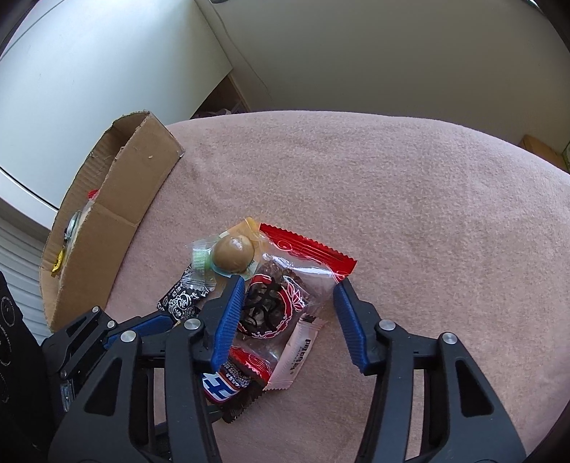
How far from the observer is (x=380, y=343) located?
0.069 m

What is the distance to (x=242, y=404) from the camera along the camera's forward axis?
0.099 metres

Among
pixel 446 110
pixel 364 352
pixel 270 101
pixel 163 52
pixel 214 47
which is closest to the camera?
pixel 364 352

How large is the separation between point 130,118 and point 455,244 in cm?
35.2

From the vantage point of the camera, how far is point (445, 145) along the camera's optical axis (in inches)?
5.10

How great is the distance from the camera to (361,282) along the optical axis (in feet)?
0.393

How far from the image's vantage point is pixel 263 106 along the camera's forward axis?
68.4 cm

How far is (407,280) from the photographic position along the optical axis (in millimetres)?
111

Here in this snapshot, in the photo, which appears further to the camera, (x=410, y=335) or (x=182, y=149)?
(x=182, y=149)

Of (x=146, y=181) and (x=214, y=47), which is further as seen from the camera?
(x=214, y=47)

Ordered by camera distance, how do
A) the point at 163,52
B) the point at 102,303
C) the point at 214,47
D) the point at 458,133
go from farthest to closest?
1. the point at 214,47
2. the point at 163,52
3. the point at 102,303
4. the point at 458,133

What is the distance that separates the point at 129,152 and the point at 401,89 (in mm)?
609

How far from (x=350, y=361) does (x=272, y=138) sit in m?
0.178

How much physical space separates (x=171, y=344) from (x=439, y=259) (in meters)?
0.139

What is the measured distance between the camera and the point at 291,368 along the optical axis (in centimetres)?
10.7

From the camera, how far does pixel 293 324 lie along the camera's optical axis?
0.106 meters

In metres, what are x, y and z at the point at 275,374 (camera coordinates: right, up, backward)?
(-0.005, -0.077, -0.102)

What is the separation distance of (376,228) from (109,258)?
0.233 metres

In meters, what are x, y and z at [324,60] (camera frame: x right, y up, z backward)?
(0.102, 0.443, -0.449)

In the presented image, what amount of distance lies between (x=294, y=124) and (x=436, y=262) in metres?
0.159

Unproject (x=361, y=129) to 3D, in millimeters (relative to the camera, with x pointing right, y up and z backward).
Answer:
(61, 82, -159)

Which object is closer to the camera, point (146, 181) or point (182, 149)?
point (146, 181)

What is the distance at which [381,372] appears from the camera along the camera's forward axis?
6.0cm
